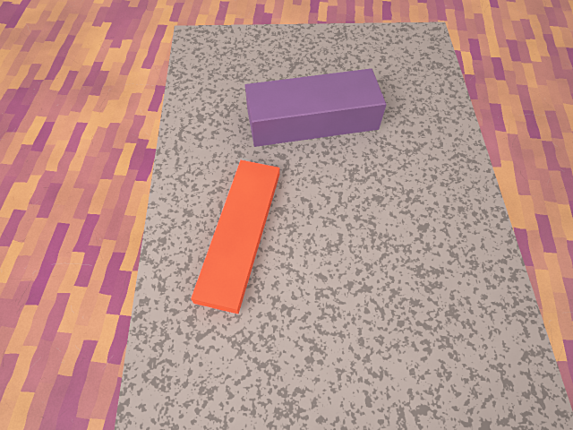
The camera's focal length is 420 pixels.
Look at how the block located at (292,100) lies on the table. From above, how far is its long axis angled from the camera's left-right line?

10°

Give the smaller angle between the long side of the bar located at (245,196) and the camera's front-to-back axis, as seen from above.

12°

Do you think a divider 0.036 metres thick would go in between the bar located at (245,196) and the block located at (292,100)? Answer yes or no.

No

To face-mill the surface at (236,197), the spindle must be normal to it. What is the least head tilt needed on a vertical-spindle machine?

0°

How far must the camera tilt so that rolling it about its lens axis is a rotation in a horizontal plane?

29°

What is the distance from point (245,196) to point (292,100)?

0.076 metres

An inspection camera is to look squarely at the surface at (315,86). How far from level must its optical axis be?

90°

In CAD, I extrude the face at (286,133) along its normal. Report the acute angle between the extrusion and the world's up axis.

90°

